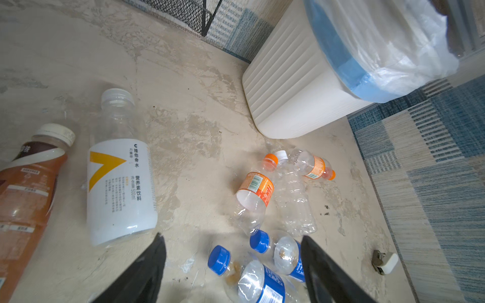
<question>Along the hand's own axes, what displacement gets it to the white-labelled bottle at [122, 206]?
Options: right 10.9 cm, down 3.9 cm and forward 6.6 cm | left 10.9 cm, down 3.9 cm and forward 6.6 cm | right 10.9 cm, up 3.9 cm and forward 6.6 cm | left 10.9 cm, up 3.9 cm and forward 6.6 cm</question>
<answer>left 10.9 cm, down 3.9 cm and forward 6.6 cm</answer>
